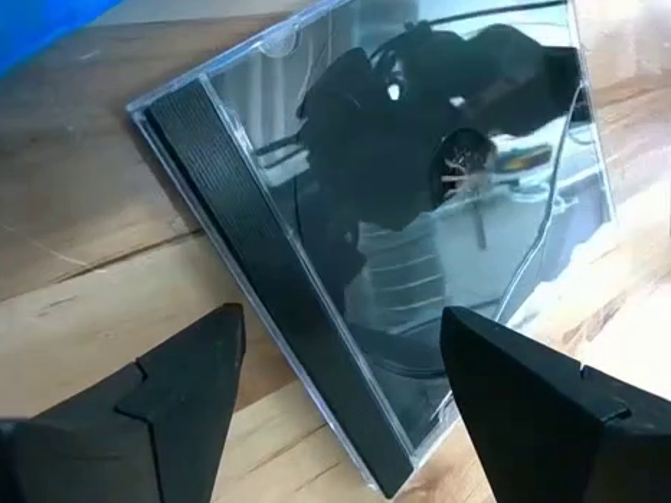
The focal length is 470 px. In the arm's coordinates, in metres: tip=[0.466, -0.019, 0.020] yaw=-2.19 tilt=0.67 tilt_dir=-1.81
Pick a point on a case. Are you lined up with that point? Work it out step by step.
Case: at (376, 144)
Going straight down, the gripper lands at: (321, 319)
Error right in the image ≈ 0.017 m
Error up in the image ≈ 0.044 m
Image right, in the arm's axes = (cos(yaw), sin(yaw)) = (cos(-2.19), sin(-2.19)) = (-0.580, -0.814)
Image up, in the arm's axes = (-sin(yaw), cos(yaw)) = (0.814, -0.580)
Move = error right × image right + error up × image up = 0.017 × (-0.580, -0.814) + 0.044 × (0.814, -0.580) = (0.026, -0.039) m
Target = tip + move = (0.466, -0.019) + (0.026, -0.039) = (0.492, -0.058) m
Distance to move = √(0.026² + (-0.039)²) = 0.047 m
Lined up (within 0.02 m)? 0.047 ≥ 0.02, so no
